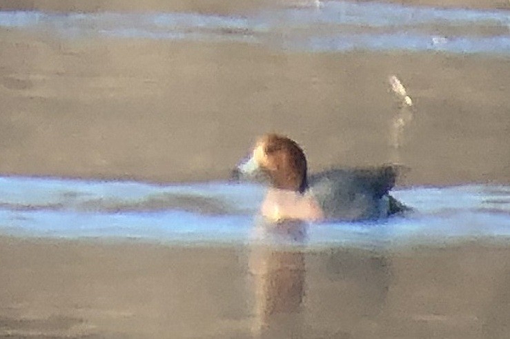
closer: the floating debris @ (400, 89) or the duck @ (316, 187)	the duck
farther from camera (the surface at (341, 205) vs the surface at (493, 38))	the surface at (493, 38)
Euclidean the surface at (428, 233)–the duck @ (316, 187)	0.22 metres
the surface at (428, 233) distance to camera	3.24 metres
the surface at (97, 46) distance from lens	4.20 metres
